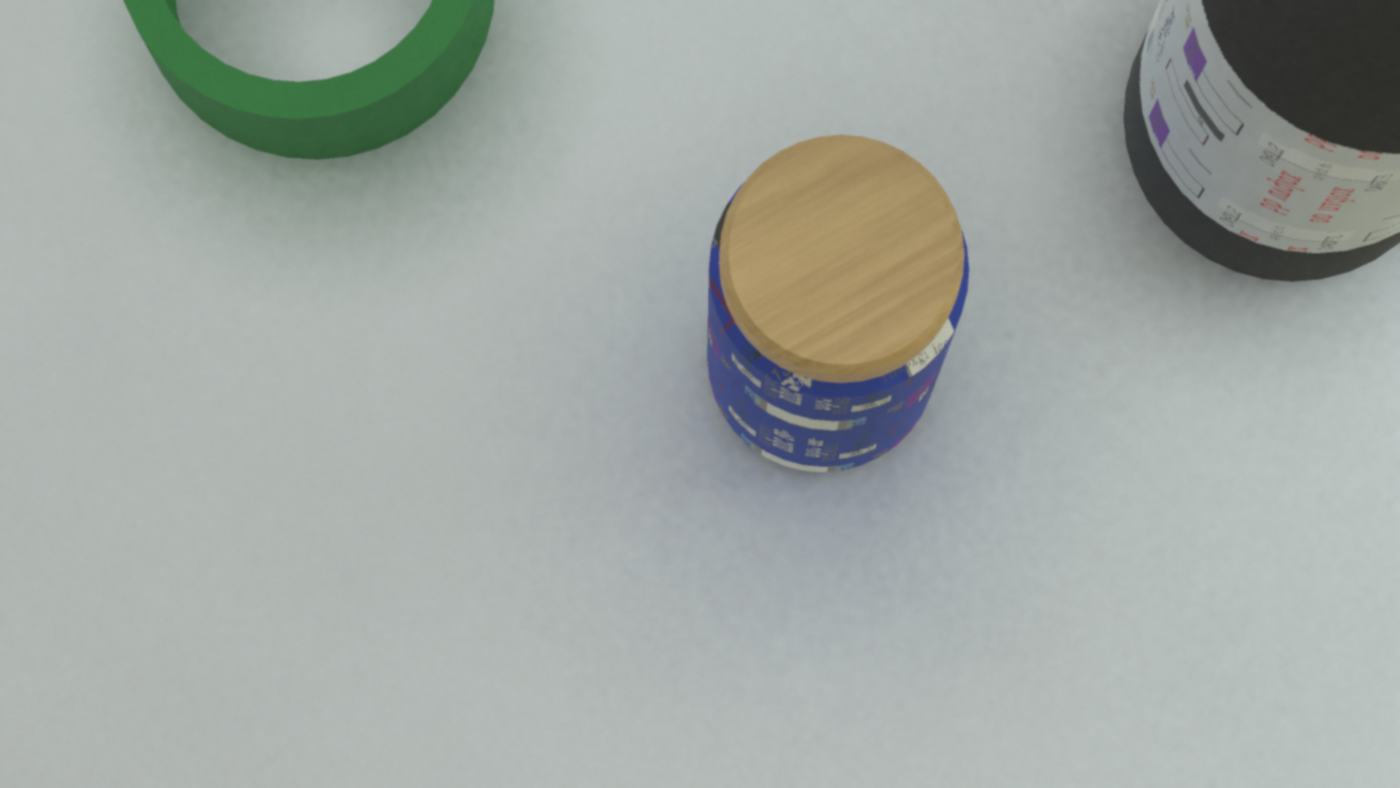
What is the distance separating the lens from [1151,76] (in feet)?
3.224

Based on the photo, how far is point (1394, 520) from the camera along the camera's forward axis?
3.376 feet

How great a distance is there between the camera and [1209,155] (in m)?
0.955

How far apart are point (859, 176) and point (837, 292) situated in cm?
2.7

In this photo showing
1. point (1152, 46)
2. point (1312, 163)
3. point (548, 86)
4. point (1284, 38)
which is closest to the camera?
point (1284, 38)

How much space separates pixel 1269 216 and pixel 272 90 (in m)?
0.252

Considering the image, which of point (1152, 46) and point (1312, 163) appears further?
point (1152, 46)

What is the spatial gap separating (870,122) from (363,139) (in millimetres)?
134

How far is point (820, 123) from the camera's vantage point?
1045 millimetres

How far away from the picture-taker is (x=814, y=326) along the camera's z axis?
885mm

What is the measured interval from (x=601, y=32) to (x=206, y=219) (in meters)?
0.116

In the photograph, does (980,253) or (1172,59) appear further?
(980,253)

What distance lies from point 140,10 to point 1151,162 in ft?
0.859

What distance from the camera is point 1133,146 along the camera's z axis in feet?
3.389

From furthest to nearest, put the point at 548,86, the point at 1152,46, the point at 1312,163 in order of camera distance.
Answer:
the point at 548,86 → the point at 1152,46 → the point at 1312,163

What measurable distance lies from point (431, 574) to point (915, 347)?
0.632 feet

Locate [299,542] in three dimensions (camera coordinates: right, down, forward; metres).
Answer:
(-0.105, 0.039, 1.028)

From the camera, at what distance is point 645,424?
103.3cm

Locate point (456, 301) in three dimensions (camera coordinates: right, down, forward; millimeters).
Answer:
(-64, -24, 1038)

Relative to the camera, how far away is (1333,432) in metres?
1.033

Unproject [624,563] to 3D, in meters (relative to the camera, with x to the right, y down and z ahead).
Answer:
(-0.020, 0.044, 1.027)

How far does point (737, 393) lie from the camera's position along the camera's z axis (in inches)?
37.91
